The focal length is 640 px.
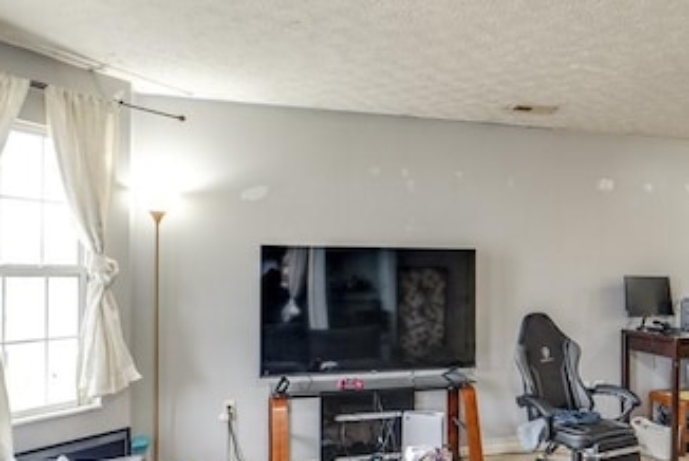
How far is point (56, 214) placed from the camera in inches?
150

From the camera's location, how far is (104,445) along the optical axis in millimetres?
3748

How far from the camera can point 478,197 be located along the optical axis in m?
4.65

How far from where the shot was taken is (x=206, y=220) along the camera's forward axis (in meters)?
4.32

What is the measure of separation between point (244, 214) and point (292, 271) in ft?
1.72

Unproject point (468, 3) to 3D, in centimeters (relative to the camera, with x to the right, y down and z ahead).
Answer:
(50, -90, 253)

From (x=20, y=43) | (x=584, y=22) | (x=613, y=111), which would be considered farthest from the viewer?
(x=613, y=111)

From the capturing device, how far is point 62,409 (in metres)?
3.65

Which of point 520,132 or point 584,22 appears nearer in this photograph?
point 584,22

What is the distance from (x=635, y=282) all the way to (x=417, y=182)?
6.11 feet

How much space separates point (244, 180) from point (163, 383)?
1.38m

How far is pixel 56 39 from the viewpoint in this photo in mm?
3358

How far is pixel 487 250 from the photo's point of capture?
15.2 ft

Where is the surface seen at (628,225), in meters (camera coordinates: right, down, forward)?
(2.28, -0.05, 4.85)

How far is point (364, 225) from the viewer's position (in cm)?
450

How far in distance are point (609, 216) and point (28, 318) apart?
12.9 ft

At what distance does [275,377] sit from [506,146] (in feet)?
7.63

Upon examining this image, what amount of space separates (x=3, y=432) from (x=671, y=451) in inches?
155

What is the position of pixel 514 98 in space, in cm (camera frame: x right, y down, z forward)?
(108, -83, 394)

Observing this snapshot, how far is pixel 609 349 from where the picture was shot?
15.7 feet

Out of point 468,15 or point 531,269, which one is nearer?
point 468,15

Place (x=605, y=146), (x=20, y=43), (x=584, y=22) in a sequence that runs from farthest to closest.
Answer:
1. (x=605, y=146)
2. (x=20, y=43)
3. (x=584, y=22)

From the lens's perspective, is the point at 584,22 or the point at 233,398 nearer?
the point at 584,22
